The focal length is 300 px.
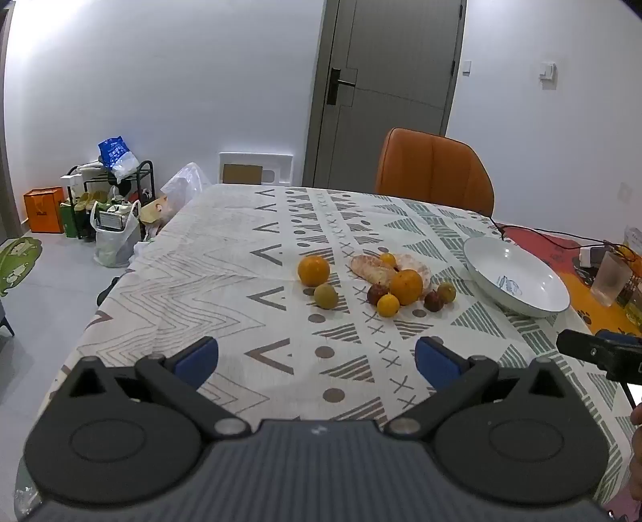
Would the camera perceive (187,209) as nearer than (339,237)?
No

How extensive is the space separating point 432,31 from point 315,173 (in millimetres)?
1254

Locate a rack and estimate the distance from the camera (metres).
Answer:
(150, 175), 1.658 metres

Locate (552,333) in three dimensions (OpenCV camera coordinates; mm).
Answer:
(342, 96, 328)

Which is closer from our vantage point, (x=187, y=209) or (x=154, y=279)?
(x=154, y=279)

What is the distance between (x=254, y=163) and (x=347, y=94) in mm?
709

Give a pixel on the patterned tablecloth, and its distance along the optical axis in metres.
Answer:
(224,281), 0.342 metres

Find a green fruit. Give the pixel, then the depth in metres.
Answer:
(325, 296), 0.323 metres

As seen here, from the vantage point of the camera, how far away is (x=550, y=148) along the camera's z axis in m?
0.870

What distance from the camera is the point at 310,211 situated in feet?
1.791

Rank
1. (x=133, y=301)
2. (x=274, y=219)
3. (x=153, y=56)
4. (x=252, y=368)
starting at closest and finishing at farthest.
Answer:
1. (x=252, y=368)
2. (x=133, y=301)
3. (x=274, y=219)
4. (x=153, y=56)

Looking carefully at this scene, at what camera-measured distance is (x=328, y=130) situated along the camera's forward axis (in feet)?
5.500

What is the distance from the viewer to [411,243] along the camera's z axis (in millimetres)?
491

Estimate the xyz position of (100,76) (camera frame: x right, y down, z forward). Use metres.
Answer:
(-1.429, -1.255, 1.245)

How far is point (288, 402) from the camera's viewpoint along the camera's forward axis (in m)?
0.221

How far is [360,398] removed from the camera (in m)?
0.232

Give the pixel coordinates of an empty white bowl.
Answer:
[537, 305]

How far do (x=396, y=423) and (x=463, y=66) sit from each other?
2070 millimetres

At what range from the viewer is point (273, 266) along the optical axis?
382 millimetres

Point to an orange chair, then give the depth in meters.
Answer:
(433, 171), 0.936 meters

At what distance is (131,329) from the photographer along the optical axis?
0.827 ft

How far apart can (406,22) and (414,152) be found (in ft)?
4.038
